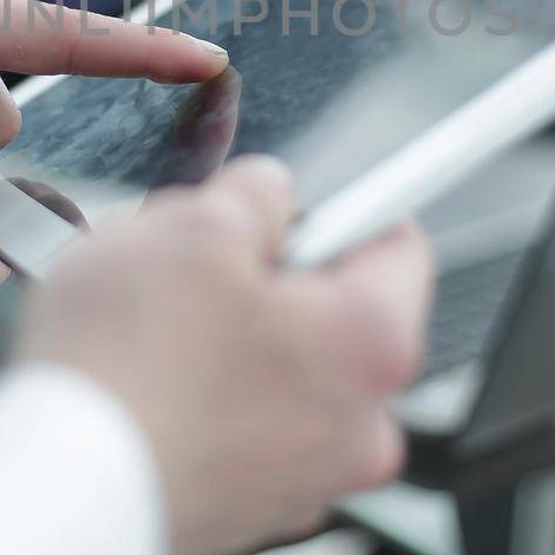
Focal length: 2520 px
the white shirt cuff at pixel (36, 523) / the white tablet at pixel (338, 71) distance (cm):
19.8
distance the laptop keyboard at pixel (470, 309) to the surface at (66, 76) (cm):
26.6
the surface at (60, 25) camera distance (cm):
81.2
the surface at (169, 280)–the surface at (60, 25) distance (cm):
17.5
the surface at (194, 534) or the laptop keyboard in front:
surface at (194, 534)
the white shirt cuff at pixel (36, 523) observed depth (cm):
62.6
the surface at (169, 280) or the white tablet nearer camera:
surface at (169, 280)
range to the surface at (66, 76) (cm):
82.1
